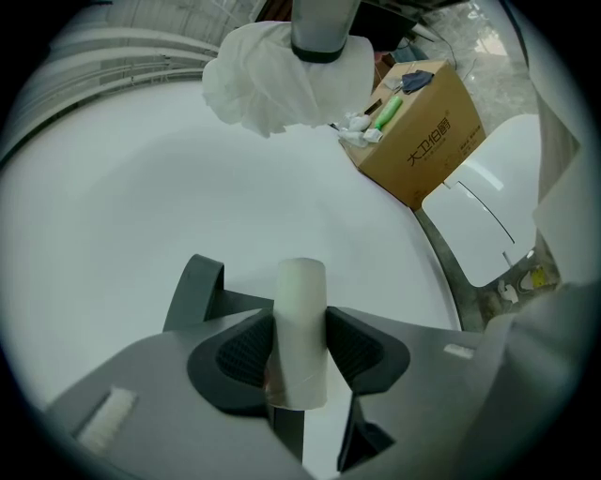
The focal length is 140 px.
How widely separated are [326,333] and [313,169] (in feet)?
1.550

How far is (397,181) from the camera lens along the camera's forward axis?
30.52 inches

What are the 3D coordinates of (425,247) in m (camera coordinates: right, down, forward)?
(0.731, 0.049, 0.675)

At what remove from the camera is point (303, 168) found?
41.9cm

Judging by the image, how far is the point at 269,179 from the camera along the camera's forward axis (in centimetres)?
30.6

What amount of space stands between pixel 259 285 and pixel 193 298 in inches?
4.40

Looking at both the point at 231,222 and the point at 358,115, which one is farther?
the point at 358,115

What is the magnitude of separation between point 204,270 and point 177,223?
0.471 ft

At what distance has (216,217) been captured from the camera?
19.6cm

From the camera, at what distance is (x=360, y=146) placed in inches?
30.30

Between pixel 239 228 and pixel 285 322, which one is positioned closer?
pixel 285 322

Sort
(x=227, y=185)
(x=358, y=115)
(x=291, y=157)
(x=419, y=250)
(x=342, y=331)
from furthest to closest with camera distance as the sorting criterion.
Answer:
(x=358, y=115) > (x=419, y=250) > (x=291, y=157) > (x=227, y=185) > (x=342, y=331)

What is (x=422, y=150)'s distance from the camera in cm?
59.2

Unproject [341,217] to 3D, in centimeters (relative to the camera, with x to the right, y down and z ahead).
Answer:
(10.6, -6.0, 36.4)

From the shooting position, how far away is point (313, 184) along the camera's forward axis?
1.276ft

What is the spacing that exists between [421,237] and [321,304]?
96.3 centimetres

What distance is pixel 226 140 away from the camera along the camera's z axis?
1.061 feet

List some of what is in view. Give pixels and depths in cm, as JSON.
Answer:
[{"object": "empty tube", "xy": [300, 304], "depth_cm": 9.1}]
